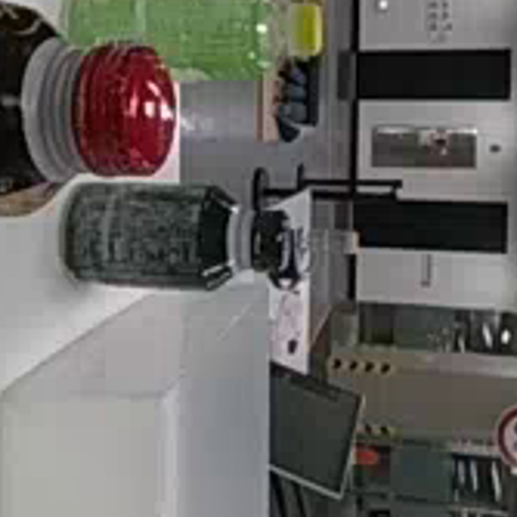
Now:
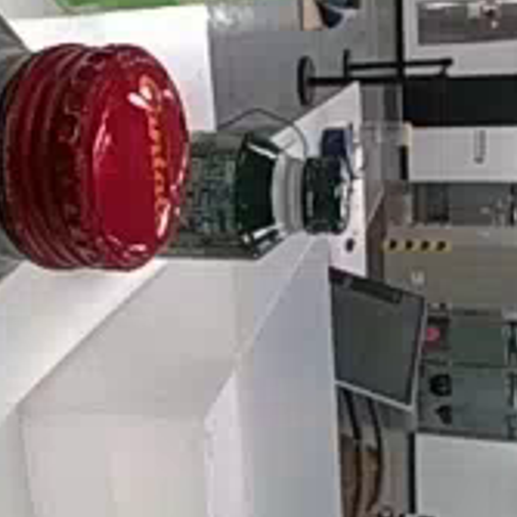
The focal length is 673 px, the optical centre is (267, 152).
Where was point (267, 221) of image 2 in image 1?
[222, 256]
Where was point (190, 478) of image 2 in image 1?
[144, 453]
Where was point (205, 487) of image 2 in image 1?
[156, 460]
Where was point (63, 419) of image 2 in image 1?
[40, 403]
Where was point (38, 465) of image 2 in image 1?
[12, 447]
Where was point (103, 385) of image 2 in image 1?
[76, 380]
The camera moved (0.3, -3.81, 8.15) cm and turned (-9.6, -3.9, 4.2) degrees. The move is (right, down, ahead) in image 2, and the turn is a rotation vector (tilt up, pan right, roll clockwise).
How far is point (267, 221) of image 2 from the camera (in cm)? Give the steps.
In image 1: (222, 256)
Lens distortion: small
Without the rotation = (222, 256) rotated by (9.6, 3.9, -4.2) degrees = (272, 144)
Shift in y = 144 - 221 = -77 px
Pixels from centre = 144 - 152 = -8 px
Depth = (focal length * move down - pixels from centre * move ahead) / shift = (673 * (-3.81) - (-8) * 8.15) / (-77) = (-2564.13 - (-65.2)) / (-77) = -2498.93 / (-77) = 32.5 cm
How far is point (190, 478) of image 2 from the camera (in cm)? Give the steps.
In image 1: (144, 453)
Lens distortion: small
Without the rotation = (144, 453) rotated by (9.6, 3.9, -4.2) degrees = (213, 330)
Shift in y = 330 - 478 = -148 px
Pixels from centre = 330 - 152 = 178 px
Depth = (focal length * move down - pixels from centre * move ahead) / shift = (673 * (-3.81) - 178 * 8.15) / (-148) = (-2564.13 - 1450.7) / (-148) = -4014.83 / (-148) = 27.1 cm
